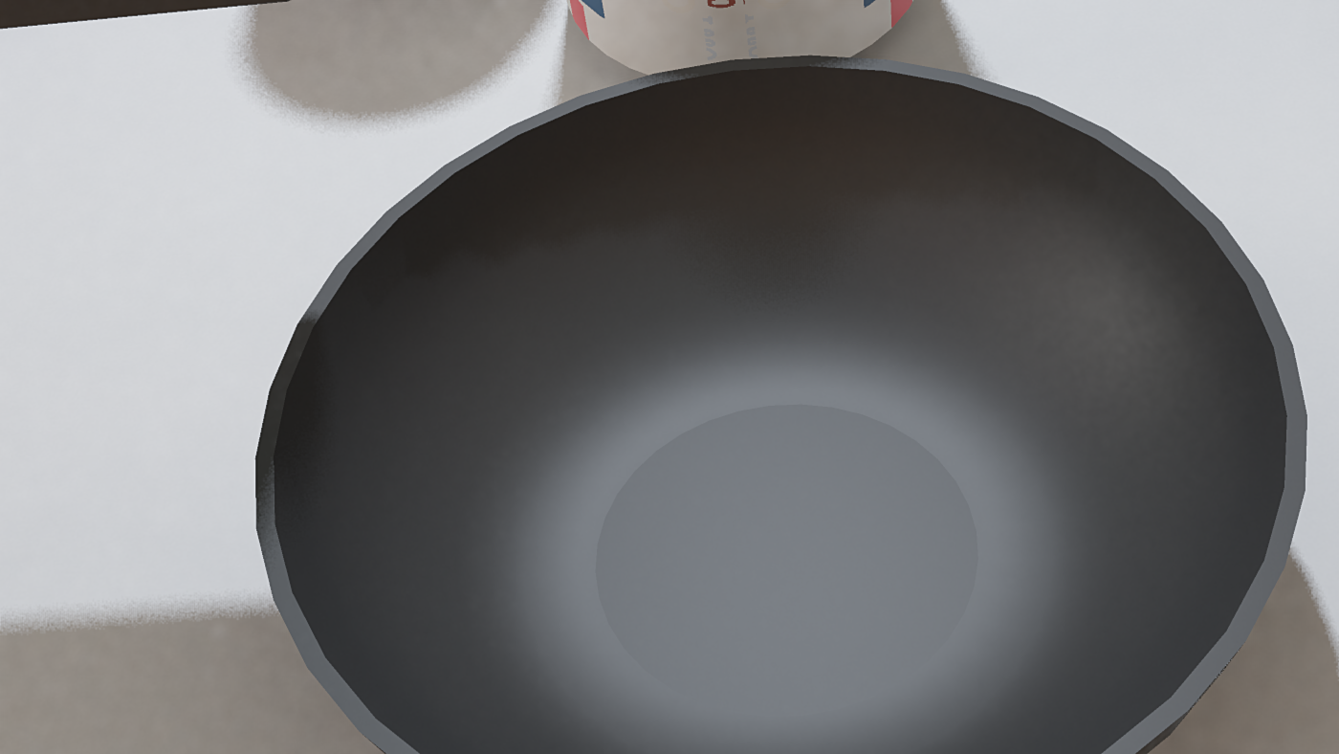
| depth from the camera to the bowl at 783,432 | 0.385 m |
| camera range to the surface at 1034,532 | 0.364 m |
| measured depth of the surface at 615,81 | 0.458 m |
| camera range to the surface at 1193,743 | 0.340 m |
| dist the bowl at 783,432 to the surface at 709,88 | 0.064 m |
